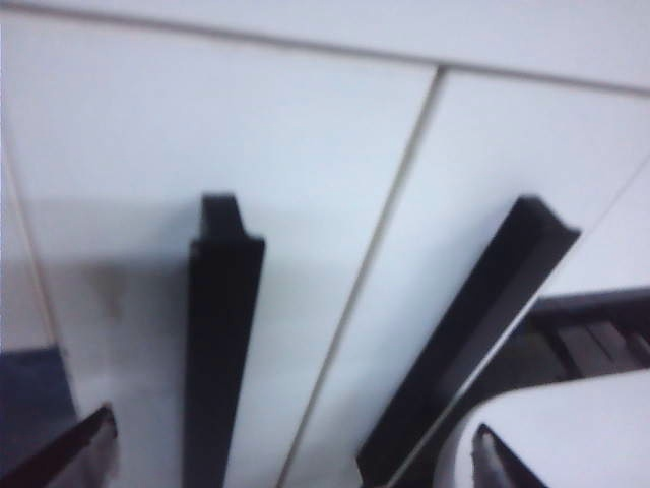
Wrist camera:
Please tell me the depth of the point at 287,429 as seen from the camera. Answer in inches. Round it. Reply in plain English.
Answer:
Seen from the camera, the point at 287,429 lies at a depth of 7 in.
Please tell me the depth of the point at 489,121 as seen from the camera. Answer in inches. Round it. Reply in plain English.
Answer:
Seen from the camera, the point at 489,121 lies at a depth of 4 in.
Please tell me the depth of the point at 584,438 as seen from the camera. Answer in inches. Round it. Reply in plain English.
Answer:
Seen from the camera, the point at 584,438 lies at a depth of 7 in.
Please tell me the depth of the point at 295,176 as seen from the camera. Answer in inches. Round it. Reply in plain English.
Answer:
Seen from the camera, the point at 295,176 lies at a depth of 4 in.
Please tell me the depth of the point at 561,357 as seen from the camera. Answer in inches. Round it. Reply in plain English.
Answer:
Seen from the camera, the point at 561,357 lies at a depth of 8 in.
Please tell me the depth of the point at 626,336 as seen from the camera. Answer in inches. Round it. Reply in plain English.
Answer:
Seen from the camera, the point at 626,336 lies at a depth of 9 in.
I want to know how far the point at 581,203 is from the camera. Answer in inches. Round it. Reply in plain English.
Answer:
The point at 581,203 lies at roughly 6 in from the camera.
Estimate the distance that separates the point at 295,176 and the point at 581,203. Answer in inches. Round it. Reply in plain English.
Answer:
The point at 295,176 and the point at 581,203 are 4 in apart.
